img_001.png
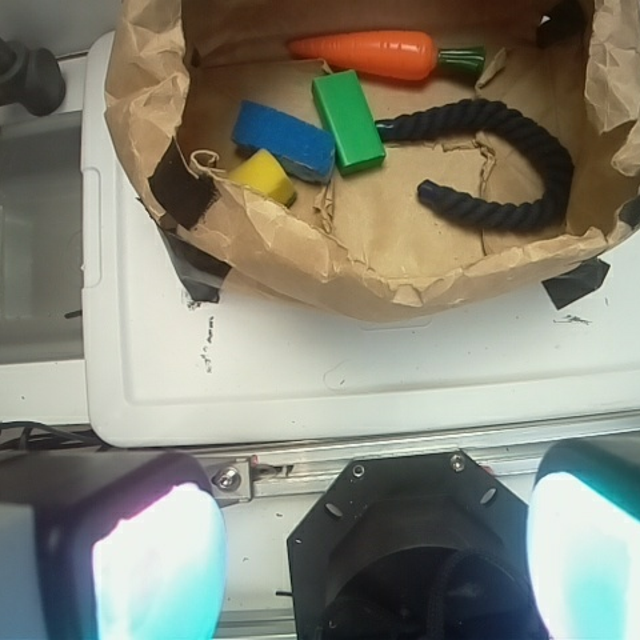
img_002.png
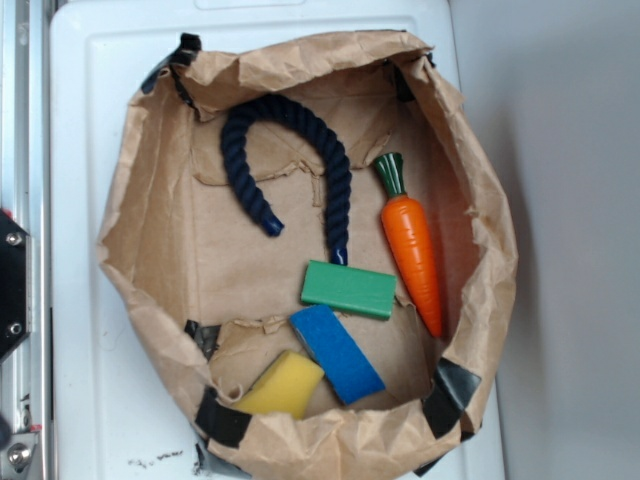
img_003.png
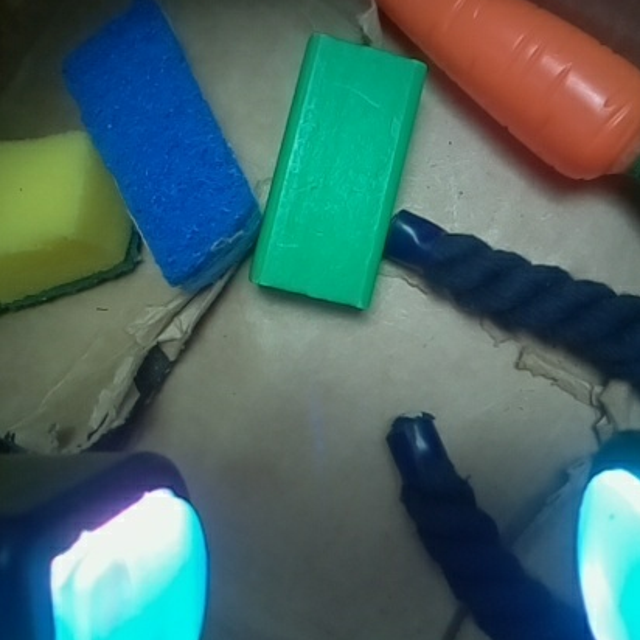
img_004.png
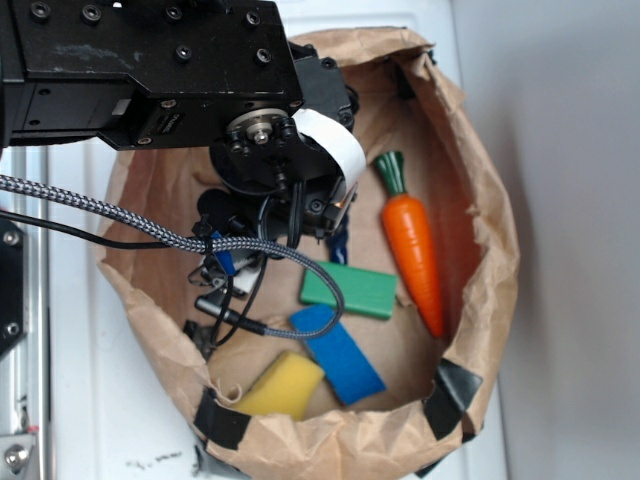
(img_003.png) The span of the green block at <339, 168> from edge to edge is 29 mm.
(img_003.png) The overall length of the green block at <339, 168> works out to 62 mm.
